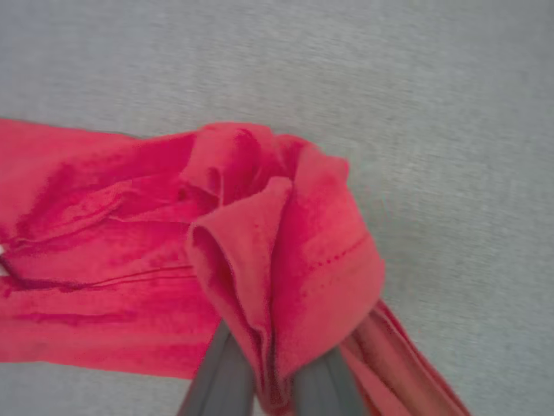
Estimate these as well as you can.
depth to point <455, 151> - 0.169 meters.
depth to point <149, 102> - 0.169 meters.
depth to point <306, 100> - 0.170 meters.
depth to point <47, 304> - 0.147 meters.
